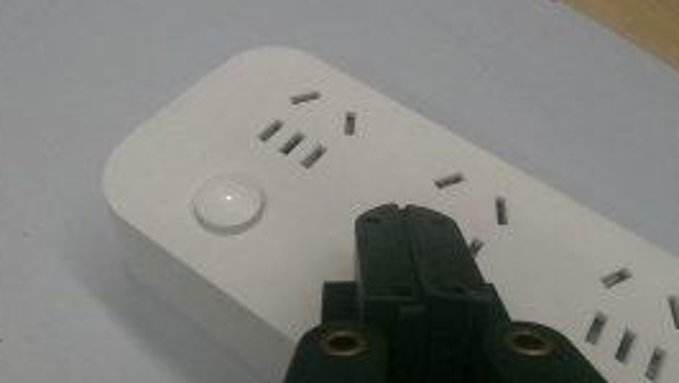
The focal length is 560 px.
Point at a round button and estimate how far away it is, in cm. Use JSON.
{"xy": [228, 200], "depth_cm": 11.7}
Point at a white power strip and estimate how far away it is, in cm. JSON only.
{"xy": [310, 169], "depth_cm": 12.5}
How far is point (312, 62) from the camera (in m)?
0.15
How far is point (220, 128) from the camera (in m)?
0.13
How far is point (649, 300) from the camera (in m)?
0.12
